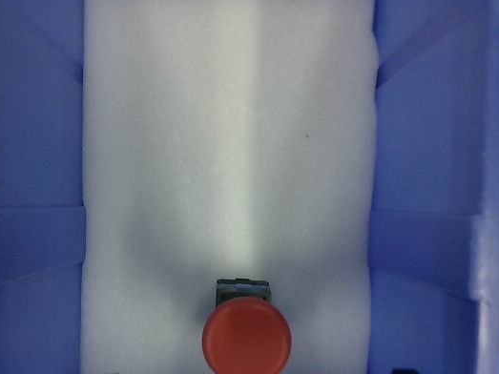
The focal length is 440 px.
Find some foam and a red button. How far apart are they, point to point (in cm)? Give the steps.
Foam: pixel (229, 135), depth: about 26.1 cm
Red button: pixel (247, 342), depth: about 18.7 cm
Offset across the image: about 10.2 cm
Depth offset = 26.1 - 18.7 = 7.4 cm
Straight-line distance = sqrt(offset across the image^2 + depth offset^2) = sqrt(10.2^2 + 7.4^2) = 12.6 cm
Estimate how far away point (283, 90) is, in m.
0.26
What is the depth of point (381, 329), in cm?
24.9
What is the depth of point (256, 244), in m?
0.26
